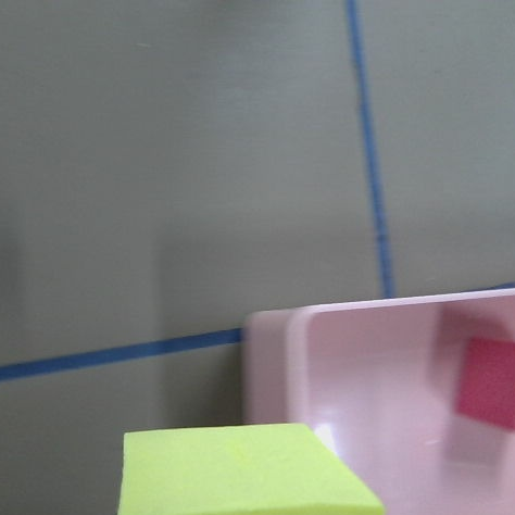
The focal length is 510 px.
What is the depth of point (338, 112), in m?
0.385
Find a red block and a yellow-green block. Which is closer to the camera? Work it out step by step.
Red block: pixel (502, 390), depth ≈ 36.4 cm
Yellow-green block: pixel (256, 473), depth ≈ 12.7 cm
Comparison: 12.7 < 36.4
Closer: yellow-green block
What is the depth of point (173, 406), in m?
0.343
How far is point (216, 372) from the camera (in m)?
0.351
